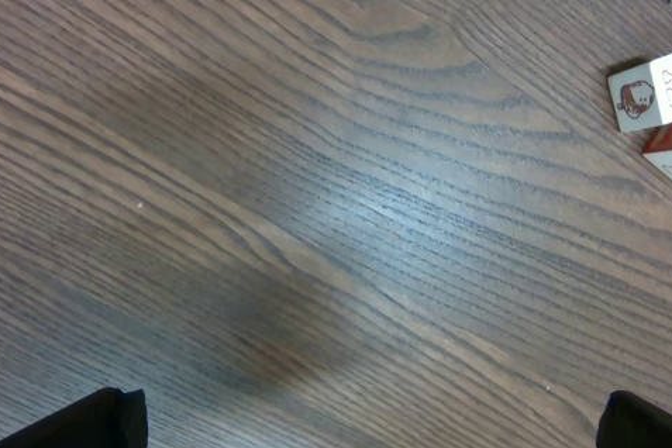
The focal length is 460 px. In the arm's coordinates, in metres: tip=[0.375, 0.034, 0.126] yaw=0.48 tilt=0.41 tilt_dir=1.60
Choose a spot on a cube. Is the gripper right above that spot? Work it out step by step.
Cube: at (661, 90)
Spot straight below the gripper: (303, 297)
Gap right in the image ≈ 0.166 m
Gap up in the image ≈ 0.102 m
Image right, in the arm's axes = (cos(yaw), sin(yaw)) = (cos(0.48), sin(0.48)) = (0.887, 0.462)
Image up, in the arm's axes = (-sin(yaw), cos(yaw)) = (-0.462, 0.887)
Move = gap right × image right + gap up × image up = 0.166 × (0.887, 0.462) + 0.102 × (-0.462, 0.887) = (0.100, 0.167) m
Target = tip + move = (0.375, 0.034) + (0.100, 0.167) = (0.475, 0.201) m
Length of the move = √(0.100² + 0.167²) = 0.195 m
Lined up (within 0.02 m)? 0.195 ≥ 0.02, so no
